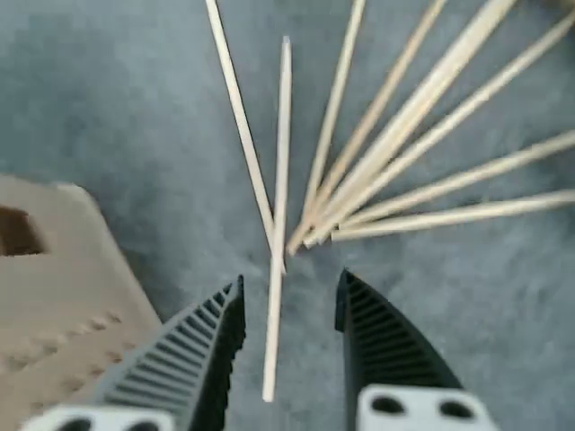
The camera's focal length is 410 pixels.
Range to the surface at (70, 39) in centimetres? Digits only. -> 18.4
Guess how far the surface at (544, 281) is from the lens. In centimetres, please. Digits only. -> 18.6
How far apart are the surface at (55, 66) and the surface at (273, 334) in real space, point to point in centimetres? Digits only. -> 15.8
In this picture, how far from the camera is the surface at (104, 100) in centimetres? Digits only. -> 18.5
Find the real distance, not the image one, between the surface at (104, 100) and the surface at (150, 92). In centimetres, please. Digits only. -> 2.1
The surface at (273, 334) — depth in centimetres? Digits only. -> 19.4
